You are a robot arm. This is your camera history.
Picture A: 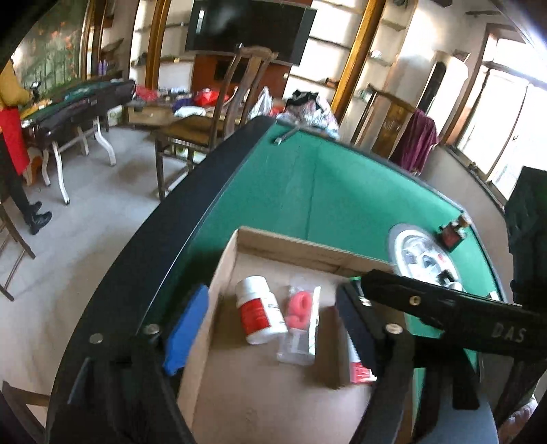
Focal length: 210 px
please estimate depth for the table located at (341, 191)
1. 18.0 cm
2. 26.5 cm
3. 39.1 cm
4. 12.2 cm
3. 39.1 cm
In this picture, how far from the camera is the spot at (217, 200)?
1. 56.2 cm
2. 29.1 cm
2. 29.1 cm
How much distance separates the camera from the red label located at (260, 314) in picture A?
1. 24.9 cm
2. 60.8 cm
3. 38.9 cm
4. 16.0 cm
4. 16.0 cm
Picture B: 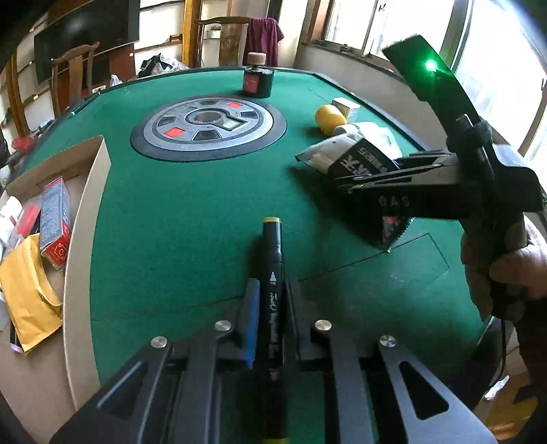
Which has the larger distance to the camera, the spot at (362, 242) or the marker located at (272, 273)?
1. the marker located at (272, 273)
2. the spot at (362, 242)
2. the spot at (362, 242)
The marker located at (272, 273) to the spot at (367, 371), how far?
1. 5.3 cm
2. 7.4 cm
2. 7.4 cm
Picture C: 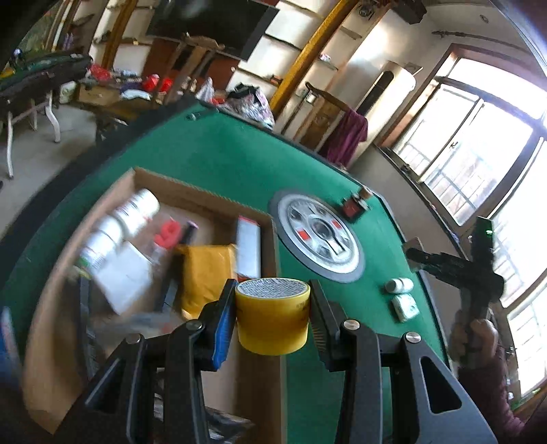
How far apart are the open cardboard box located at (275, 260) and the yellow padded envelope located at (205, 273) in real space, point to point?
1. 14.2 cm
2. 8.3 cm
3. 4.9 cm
2. 8.3 cm
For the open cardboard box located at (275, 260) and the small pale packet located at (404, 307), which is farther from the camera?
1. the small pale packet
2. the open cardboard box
1. the small pale packet
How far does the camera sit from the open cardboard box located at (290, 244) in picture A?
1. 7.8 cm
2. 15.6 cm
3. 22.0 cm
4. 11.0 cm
3. 22.0 cm
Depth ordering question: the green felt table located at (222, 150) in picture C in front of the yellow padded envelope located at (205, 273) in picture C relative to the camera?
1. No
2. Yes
1. No
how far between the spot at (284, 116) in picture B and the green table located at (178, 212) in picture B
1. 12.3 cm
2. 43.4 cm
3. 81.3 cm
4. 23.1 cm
4. 23.1 cm
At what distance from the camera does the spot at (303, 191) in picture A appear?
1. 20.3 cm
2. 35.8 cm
2. 35.8 cm
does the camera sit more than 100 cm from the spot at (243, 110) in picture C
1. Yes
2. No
1. Yes
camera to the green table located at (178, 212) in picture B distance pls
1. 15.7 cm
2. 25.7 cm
1. 15.7 cm
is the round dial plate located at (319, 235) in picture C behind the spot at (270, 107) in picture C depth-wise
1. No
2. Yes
1. No
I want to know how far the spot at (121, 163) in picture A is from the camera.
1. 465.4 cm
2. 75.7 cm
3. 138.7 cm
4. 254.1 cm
3. 138.7 cm
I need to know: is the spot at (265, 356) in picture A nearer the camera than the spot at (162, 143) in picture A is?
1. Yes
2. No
1. Yes
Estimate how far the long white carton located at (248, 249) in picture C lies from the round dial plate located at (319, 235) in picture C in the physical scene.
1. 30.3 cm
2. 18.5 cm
2. 18.5 cm
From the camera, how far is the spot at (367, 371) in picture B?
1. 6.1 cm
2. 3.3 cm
1. 6.1 cm
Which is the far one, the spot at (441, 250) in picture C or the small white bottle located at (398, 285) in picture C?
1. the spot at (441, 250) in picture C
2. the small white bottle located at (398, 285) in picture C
1. the spot at (441, 250) in picture C
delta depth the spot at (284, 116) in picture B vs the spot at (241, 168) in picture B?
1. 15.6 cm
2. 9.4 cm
2. 9.4 cm
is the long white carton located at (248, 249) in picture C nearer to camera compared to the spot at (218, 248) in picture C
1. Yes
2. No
2. No
